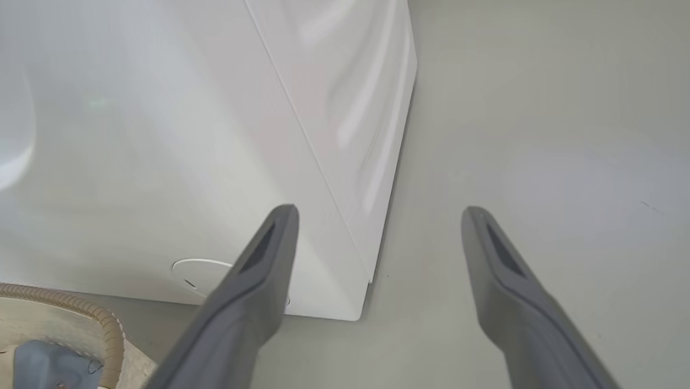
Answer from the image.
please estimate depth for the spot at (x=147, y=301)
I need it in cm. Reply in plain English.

It's 50.0 cm away.

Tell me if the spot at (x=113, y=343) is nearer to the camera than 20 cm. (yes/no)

No

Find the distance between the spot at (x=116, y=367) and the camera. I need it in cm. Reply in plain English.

That's 30.4 cm.

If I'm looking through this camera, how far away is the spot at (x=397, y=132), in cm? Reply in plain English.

It's 54.8 cm away.

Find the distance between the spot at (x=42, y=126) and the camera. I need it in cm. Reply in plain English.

That's 25.3 cm.

